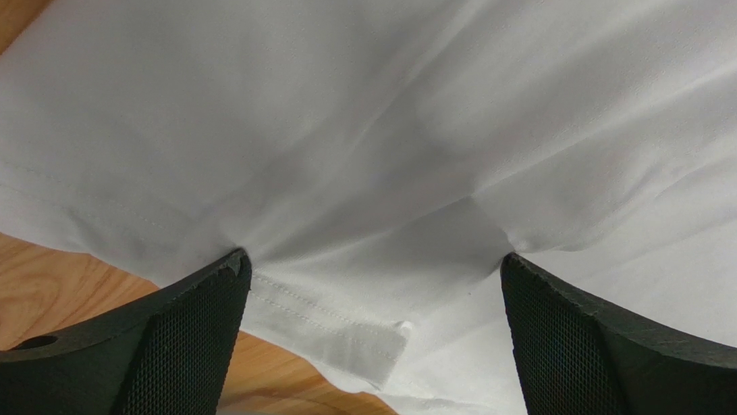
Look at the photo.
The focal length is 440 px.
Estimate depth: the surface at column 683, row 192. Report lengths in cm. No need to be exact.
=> roughly 15 cm
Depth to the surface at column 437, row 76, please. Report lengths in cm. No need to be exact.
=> roughly 11 cm
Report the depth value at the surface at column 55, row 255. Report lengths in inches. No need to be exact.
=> roughly 6 in
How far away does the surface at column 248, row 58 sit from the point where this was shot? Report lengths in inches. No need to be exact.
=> roughly 4 in
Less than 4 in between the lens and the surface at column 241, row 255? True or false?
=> false
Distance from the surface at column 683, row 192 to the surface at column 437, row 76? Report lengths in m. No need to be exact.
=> roughly 0.10 m
